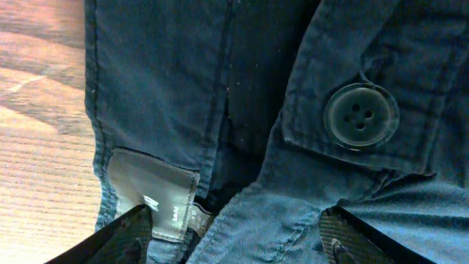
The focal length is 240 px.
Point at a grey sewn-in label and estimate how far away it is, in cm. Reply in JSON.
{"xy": [153, 198], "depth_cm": 8.9}
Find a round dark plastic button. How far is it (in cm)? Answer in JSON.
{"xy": [360, 116], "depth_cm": 7.0}
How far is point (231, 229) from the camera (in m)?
0.09
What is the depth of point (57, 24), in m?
0.07
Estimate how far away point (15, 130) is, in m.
0.08
